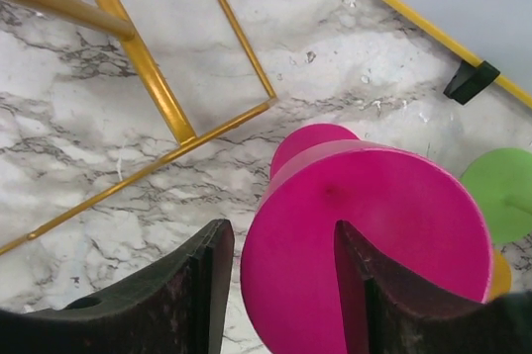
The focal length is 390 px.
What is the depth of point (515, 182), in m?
0.289
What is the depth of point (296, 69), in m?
0.271
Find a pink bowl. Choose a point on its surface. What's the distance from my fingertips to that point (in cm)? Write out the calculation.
Where the fingertips would meet: at (281, 231), depth ≈ 14.9 cm
Pink bowl: at (410, 208), depth ≈ 14.4 cm
Forward = object depth - fingertip depth = 14.4 - 14.9 = -0.5 cm
Right of the fingertips ≈ 4.8 cm
Down from the fingertips ≈ -0.9 cm
Straight-line distance = √(forward² + right² + down²) = √((-0.5)² + 4.8² + (-0.9)²) = 4.9 cm
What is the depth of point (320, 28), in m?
0.266
